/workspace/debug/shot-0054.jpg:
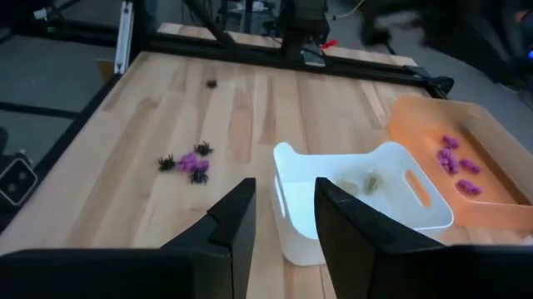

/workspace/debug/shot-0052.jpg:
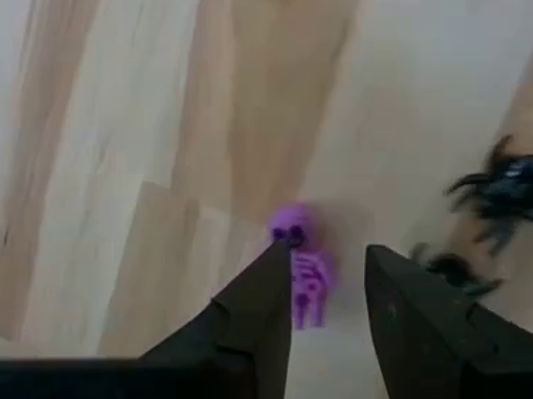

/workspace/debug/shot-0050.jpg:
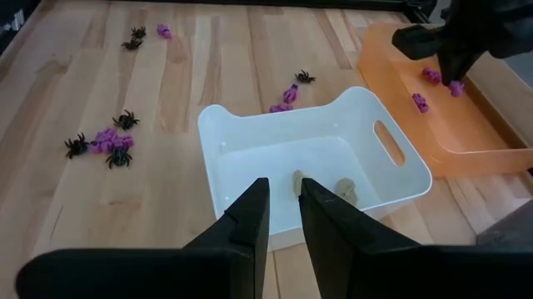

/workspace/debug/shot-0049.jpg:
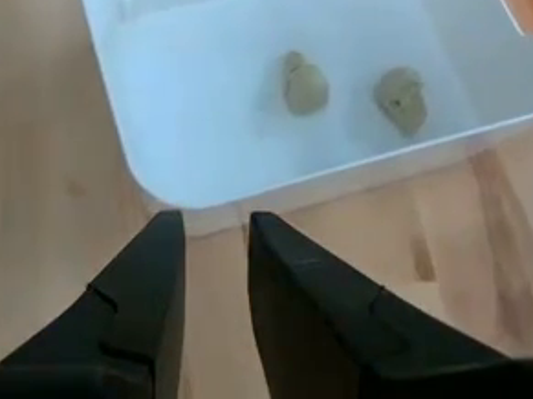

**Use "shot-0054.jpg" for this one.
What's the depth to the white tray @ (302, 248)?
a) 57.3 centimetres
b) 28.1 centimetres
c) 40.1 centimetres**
b

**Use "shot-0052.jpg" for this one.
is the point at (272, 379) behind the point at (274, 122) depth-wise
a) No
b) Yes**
a

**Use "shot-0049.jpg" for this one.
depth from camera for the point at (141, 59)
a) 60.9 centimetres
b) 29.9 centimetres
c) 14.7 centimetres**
b

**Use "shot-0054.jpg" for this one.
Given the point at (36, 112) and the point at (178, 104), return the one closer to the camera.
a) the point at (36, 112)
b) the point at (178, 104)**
b

